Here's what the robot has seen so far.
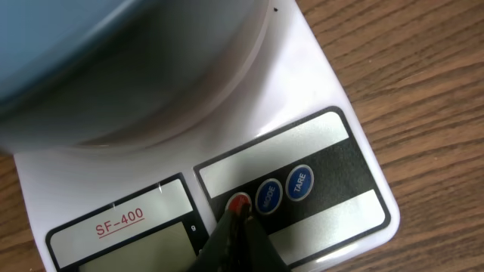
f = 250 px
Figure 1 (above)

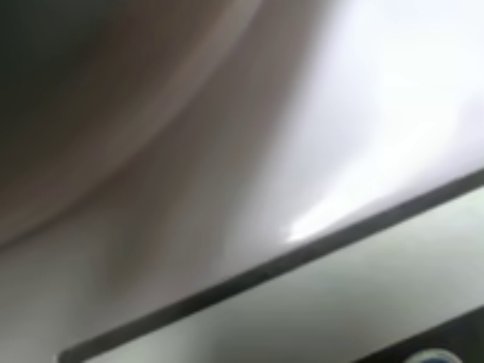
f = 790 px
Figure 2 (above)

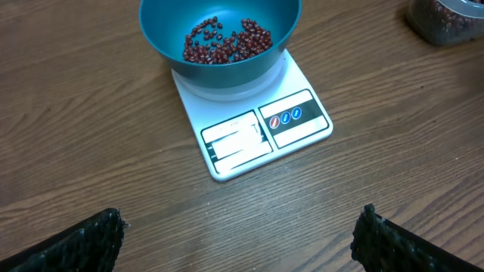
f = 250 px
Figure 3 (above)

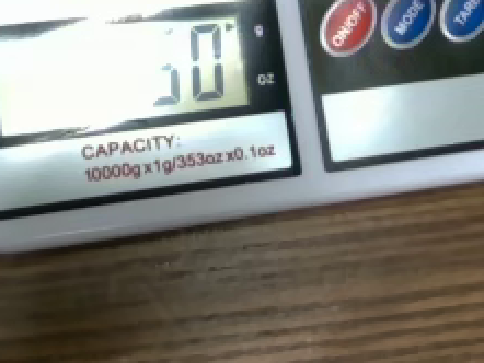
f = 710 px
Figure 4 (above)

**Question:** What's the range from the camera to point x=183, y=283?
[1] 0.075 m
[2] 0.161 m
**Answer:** [2]

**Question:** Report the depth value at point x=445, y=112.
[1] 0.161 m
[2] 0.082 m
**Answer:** [1]

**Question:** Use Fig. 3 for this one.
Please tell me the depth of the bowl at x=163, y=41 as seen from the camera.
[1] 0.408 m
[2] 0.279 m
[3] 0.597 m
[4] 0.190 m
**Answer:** [2]

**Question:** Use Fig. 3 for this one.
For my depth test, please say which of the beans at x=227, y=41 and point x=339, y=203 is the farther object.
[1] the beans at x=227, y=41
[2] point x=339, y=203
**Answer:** [1]

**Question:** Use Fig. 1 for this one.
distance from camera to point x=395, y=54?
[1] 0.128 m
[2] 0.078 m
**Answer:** [1]

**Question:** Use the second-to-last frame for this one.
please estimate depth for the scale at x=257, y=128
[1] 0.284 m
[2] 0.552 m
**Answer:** [1]

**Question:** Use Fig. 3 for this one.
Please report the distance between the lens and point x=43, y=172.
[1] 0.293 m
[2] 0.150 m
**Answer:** [1]

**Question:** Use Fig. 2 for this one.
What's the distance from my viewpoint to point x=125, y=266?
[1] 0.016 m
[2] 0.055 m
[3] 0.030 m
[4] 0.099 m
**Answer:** [4]

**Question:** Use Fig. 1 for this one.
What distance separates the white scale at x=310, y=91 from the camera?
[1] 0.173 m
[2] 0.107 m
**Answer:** [2]

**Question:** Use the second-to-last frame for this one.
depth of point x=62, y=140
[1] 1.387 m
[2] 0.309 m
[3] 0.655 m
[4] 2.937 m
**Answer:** [2]

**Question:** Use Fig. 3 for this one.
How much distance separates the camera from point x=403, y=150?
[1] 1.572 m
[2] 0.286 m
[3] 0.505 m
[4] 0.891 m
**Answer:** [2]

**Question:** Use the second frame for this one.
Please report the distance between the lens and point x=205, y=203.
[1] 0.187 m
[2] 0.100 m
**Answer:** [2]

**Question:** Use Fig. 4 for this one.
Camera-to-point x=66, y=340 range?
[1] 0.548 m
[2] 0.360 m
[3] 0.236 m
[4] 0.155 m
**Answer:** [4]

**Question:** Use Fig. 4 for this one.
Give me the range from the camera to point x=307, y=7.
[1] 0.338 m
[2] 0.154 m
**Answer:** [2]

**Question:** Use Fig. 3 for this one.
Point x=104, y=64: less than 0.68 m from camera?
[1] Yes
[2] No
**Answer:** [1]

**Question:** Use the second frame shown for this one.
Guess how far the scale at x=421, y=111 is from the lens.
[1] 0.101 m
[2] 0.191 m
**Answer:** [1]

